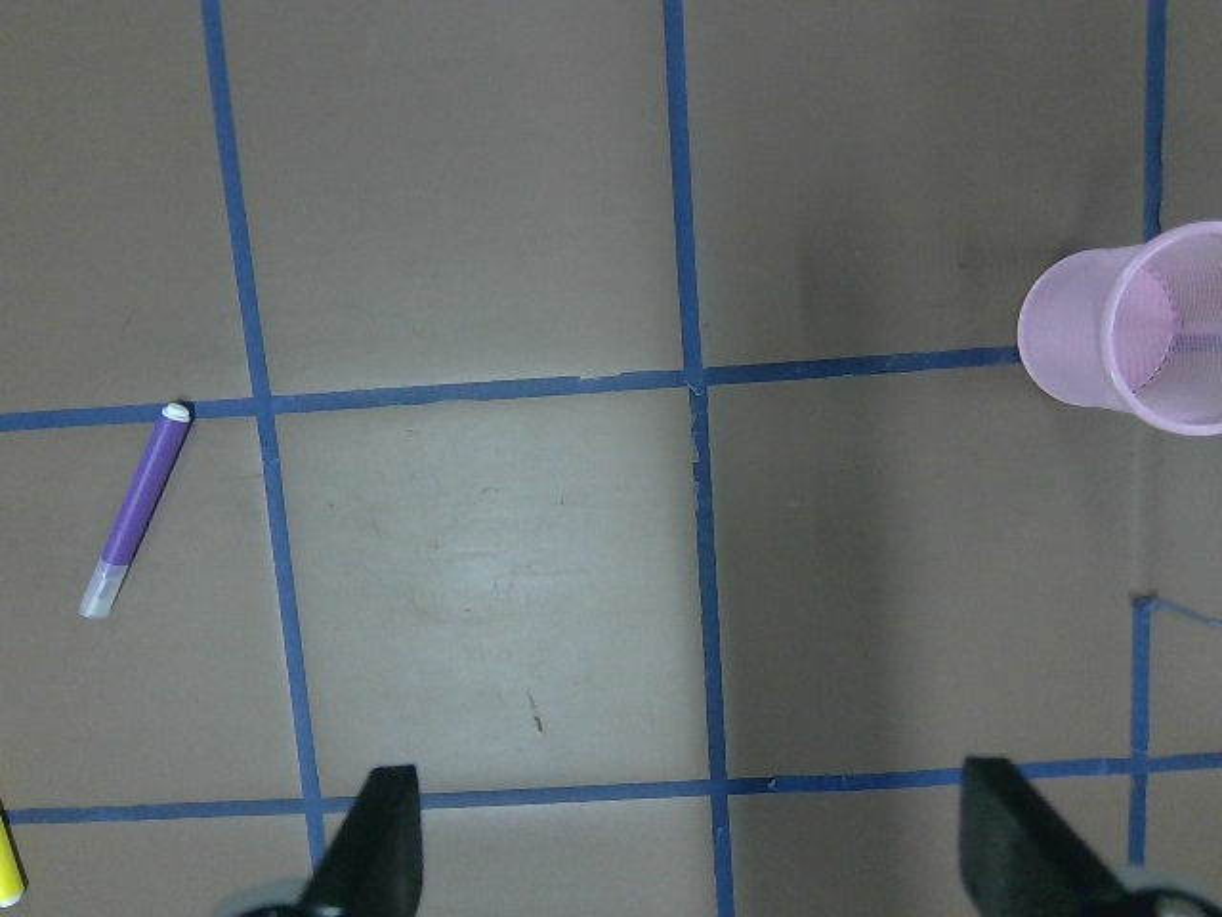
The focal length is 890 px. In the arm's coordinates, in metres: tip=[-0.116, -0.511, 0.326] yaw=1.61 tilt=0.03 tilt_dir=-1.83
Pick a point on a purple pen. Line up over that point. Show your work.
Purple pen: at (172, 428)
Where the gripper would land: (659, 502)
Offset right in the picture ≈ -0.264 m
Offset up in the picture ≈ 0.047 m
Picture right, in the arm's axes = (cos(yaw), sin(yaw)) = (cos(1.61), sin(1.61)) = (-0.039, 0.999)
Picture up, in the arm's axes = (-sin(yaw), cos(yaw)) = (-0.999, -0.039)
Move = offset right * picture right + offset up * picture up = -0.264 * (-0.039, 0.999) + 0.047 * (-0.999, -0.039) = (-0.037, -0.266) m
Target = tip + move = (-0.116, -0.511) + (-0.037, -0.266) = (-0.153, -0.777) m
Distance to move = sqrt((-0.037)^2 + (-0.266)^2) = 0.269 m
Lined up to begin with (within 0.02 m)? 0.269 >= 0.02, so no
